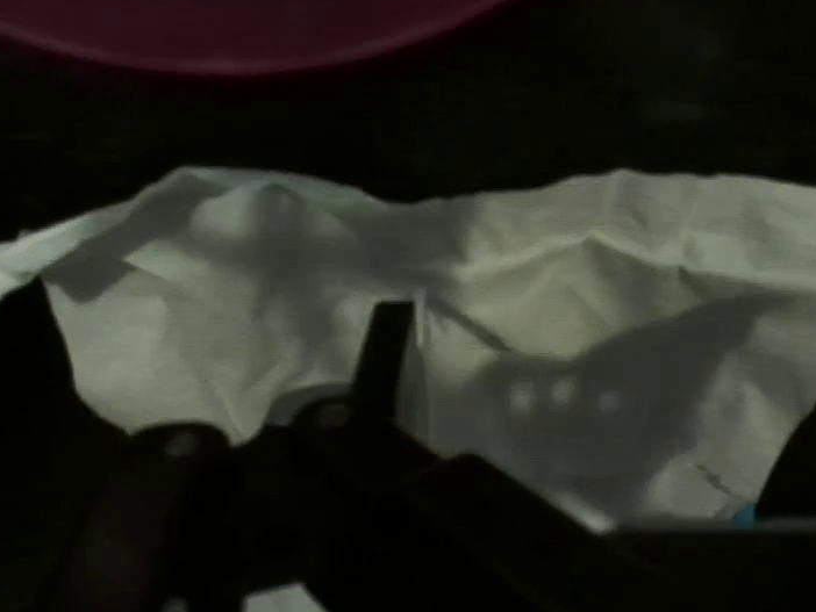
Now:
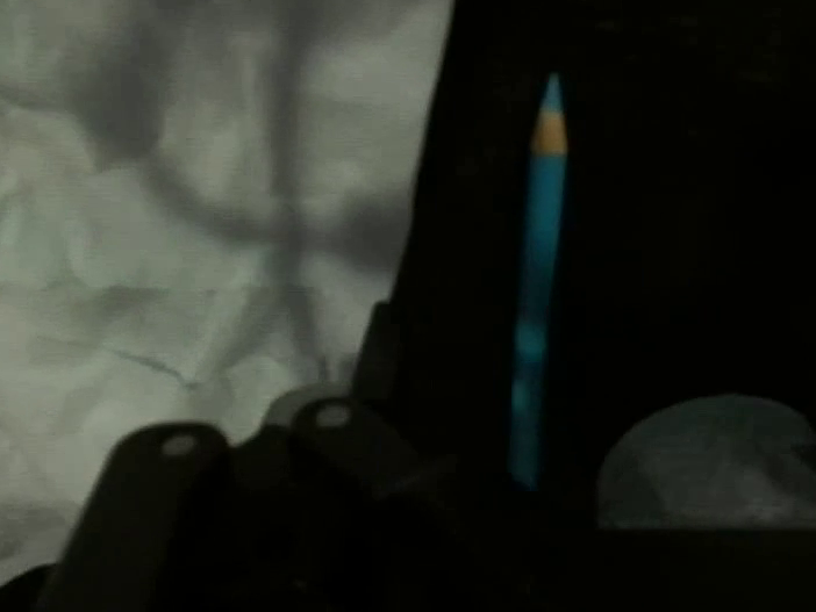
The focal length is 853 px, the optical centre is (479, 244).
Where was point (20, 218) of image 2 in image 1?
hidden
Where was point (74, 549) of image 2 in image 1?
on the gripper
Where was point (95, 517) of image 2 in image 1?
on the gripper
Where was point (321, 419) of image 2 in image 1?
on the gripper
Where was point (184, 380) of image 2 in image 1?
hidden
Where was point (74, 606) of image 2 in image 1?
on the gripper
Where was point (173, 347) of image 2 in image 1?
hidden
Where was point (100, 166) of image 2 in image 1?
hidden
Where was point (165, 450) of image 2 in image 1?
on the gripper
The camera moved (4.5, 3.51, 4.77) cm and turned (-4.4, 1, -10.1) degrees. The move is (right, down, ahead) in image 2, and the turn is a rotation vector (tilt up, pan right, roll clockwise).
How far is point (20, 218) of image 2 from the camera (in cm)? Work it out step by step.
In image 1: hidden, so can't triangulate
Estimated depth: about 16.4 cm
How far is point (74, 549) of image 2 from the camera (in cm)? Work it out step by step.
In image 1: it moves with the camera, so can't triangulate
Estimated depth: about 8.9 cm
